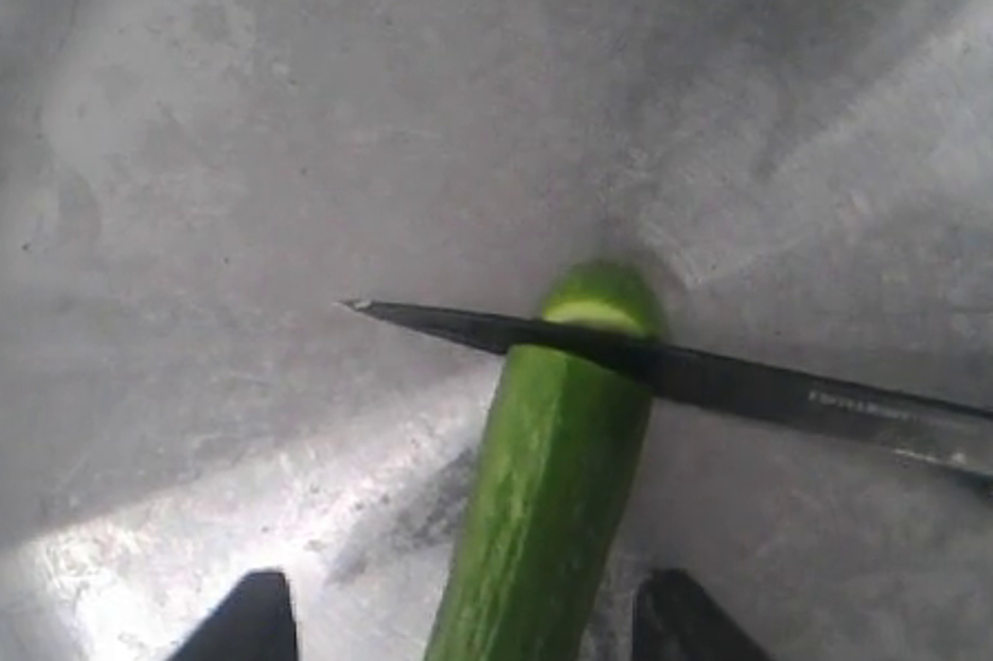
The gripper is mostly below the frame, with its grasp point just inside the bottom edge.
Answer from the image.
The plate at pixel (166, 116) sits on which side of the fingers, left or right?
a) right
b) left
b

What's the along-axis gap between the gripper tips and the plate at pixel (166, 116)?
a) 1.1 cm
b) 9.6 cm
c) 4.7 cm
d) 2.3 cm
b

Give the vertical distance between the gripper's pointing direction and the plate at pixel (166, 116) in the hand-mounted camera view.
a) 4.4 cm up
b) 4.4 cm down
a

